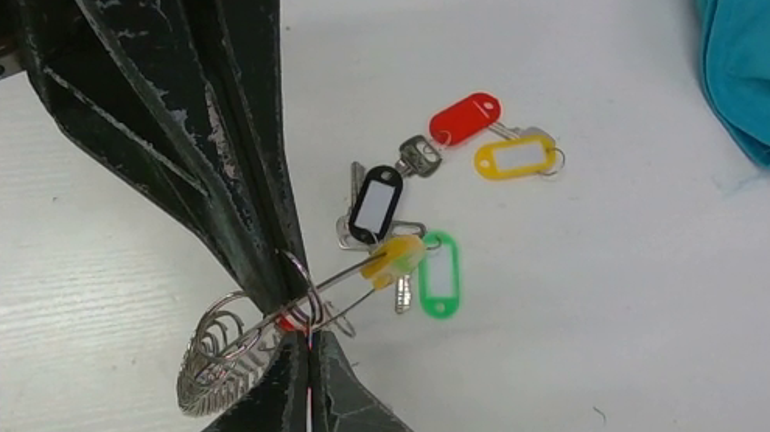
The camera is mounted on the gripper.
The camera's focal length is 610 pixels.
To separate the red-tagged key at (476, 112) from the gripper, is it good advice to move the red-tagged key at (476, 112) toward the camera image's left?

no

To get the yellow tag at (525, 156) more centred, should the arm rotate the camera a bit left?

no

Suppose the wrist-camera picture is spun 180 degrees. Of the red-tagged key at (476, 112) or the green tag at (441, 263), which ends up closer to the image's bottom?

the red-tagged key

